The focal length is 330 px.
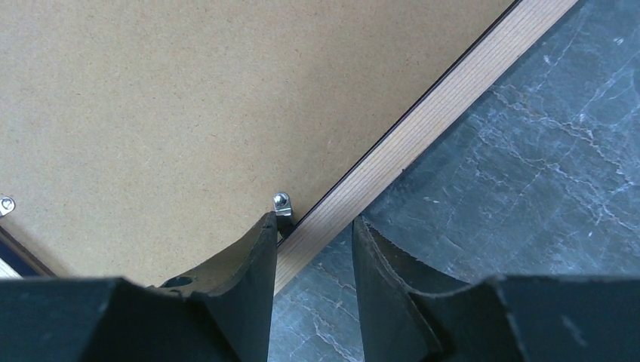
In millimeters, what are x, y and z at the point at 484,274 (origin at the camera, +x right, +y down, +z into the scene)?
(82, 45, 159)

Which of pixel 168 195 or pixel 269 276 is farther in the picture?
pixel 168 195

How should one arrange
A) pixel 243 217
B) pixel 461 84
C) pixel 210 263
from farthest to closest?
pixel 243 217, pixel 461 84, pixel 210 263

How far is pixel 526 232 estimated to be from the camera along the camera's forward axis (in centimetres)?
15.4

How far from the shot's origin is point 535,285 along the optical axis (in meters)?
0.033

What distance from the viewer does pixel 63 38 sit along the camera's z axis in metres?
0.159

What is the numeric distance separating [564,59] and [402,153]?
0.081 metres

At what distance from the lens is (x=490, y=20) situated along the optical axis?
13.9 centimetres

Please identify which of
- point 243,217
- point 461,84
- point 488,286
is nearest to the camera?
point 488,286

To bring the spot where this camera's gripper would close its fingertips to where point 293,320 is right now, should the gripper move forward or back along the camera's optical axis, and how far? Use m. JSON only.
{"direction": "forward", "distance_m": 0.022}

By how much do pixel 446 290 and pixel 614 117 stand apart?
14.0 cm

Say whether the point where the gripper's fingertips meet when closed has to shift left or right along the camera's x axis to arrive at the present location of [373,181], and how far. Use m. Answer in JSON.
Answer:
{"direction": "right", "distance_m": 0.027}

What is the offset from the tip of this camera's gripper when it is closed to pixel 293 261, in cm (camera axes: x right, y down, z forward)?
(-1.1, 2.1, 0.9)

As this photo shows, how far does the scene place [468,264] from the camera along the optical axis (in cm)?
15.9

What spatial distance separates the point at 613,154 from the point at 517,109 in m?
0.047

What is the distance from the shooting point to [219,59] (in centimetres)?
15.3

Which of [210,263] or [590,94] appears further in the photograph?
[590,94]

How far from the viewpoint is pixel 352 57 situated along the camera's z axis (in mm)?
147

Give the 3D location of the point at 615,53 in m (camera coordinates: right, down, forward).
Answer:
(0.128, -0.055, 0.139)

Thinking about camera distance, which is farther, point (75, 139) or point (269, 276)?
point (75, 139)

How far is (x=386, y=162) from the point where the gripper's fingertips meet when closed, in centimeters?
4.1

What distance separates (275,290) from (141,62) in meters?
0.130

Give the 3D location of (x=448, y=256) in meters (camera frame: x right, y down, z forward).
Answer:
(0.064, 0.036, 0.159)

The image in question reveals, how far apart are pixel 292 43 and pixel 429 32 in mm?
61

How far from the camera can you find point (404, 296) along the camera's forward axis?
6.0 centimetres

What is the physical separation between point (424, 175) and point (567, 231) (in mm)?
72

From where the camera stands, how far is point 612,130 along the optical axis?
14.4 cm
